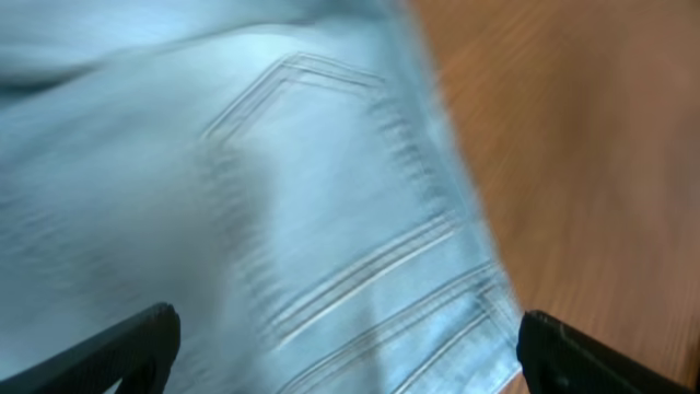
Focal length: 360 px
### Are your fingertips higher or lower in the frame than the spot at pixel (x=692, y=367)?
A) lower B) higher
B

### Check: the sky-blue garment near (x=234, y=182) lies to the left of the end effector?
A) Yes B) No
A

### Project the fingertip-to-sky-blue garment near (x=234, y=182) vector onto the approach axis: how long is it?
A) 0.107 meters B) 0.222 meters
A

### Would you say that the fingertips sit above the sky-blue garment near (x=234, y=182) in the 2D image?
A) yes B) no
B

